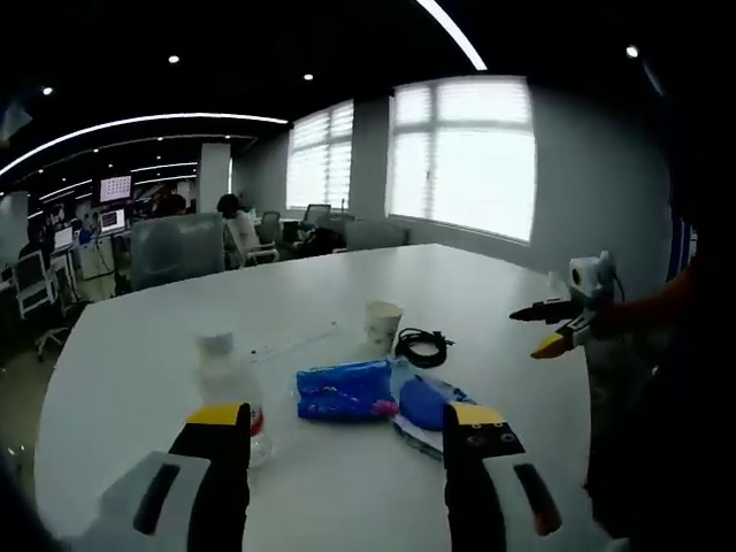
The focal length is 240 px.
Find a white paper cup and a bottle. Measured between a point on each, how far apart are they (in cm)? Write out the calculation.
White paper cup: pixel (384, 332), depth ≈ 44.3 cm
Bottle: pixel (225, 376), depth ≈ 17.2 cm
Gap in the image plane ≈ 15.6 cm
Depth gap = 44.3 − 17.2 = 27.1 cm
Distance = √(gap in the image plane² + depth gap²) = √(15.6² + 27.1²) = 31.3 cm
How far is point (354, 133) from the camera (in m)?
2.80
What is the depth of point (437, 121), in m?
2.04
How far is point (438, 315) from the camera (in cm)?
58.1
